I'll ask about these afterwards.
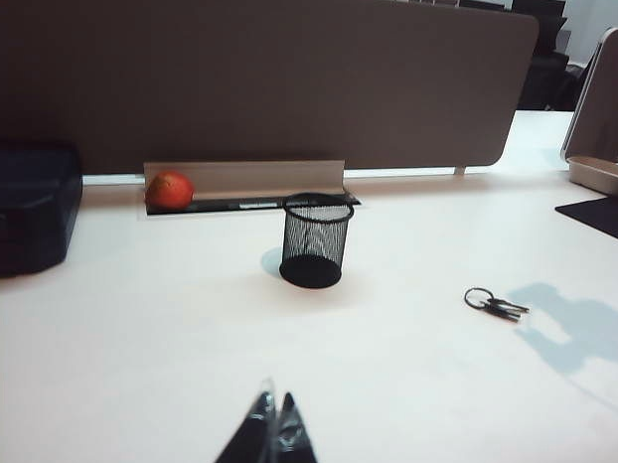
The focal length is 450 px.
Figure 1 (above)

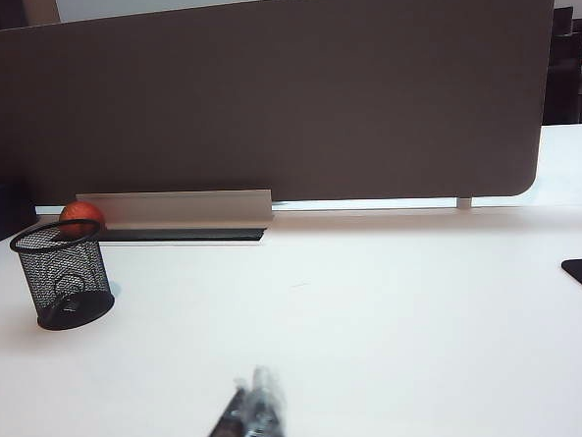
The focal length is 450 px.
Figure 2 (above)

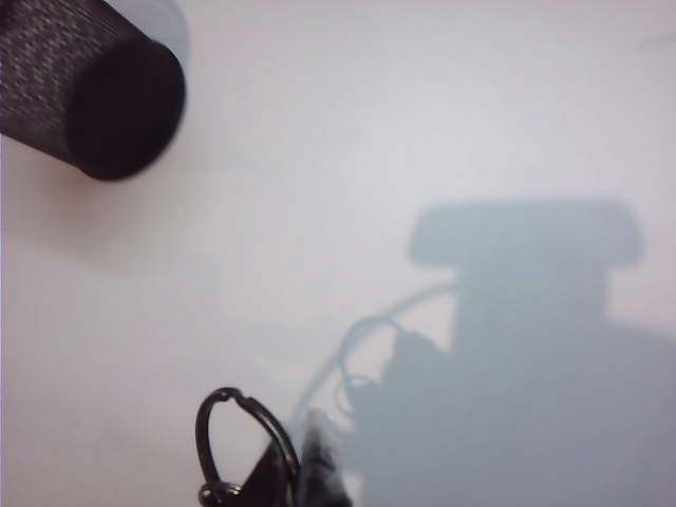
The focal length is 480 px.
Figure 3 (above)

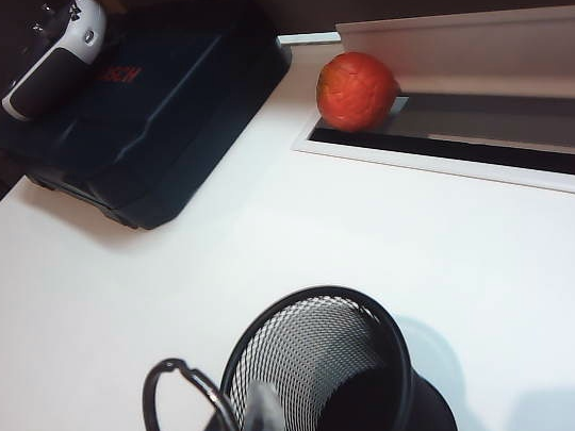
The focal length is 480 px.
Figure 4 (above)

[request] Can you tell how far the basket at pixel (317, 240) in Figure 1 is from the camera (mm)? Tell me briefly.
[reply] Approximately 547 millimeters.
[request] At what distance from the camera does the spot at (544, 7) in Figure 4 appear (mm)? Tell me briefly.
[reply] The spot at (544, 7) in Figure 4 sits about 344 millimeters away.
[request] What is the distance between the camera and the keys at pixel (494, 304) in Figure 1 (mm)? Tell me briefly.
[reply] Estimated at 568 millimeters.
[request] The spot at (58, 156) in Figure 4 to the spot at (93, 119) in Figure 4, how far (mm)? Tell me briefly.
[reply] The distance is about 55 millimeters.
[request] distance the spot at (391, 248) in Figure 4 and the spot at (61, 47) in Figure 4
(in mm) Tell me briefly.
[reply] Around 449 millimeters, point to point.
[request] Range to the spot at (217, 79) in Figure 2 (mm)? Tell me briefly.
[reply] Looks like 725 millimeters.
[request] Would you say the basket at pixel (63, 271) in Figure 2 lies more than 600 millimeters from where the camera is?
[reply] No
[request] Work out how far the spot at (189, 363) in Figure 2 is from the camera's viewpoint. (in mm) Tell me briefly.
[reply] 416 millimeters or so.
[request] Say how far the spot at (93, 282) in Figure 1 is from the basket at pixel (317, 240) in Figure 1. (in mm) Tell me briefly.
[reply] Approximately 268 millimeters.
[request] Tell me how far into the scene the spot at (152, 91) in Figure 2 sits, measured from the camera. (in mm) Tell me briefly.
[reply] 753 millimeters.
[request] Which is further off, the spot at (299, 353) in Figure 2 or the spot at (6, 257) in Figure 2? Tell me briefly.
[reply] The spot at (6, 257) in Figure 2 sits farther back.
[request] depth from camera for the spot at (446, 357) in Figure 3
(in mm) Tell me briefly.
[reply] The camera is 190 millimeters from the spot at (446, 357) in Figure 3.
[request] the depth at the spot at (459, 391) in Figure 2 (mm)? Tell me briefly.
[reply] Somewhere near 355 millimeters.
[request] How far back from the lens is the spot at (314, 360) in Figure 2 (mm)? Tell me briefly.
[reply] It's about 404 millimeters away.
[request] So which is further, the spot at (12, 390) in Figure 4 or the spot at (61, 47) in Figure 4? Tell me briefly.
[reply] The spot at (61, 47) in Figure 4 is further away.
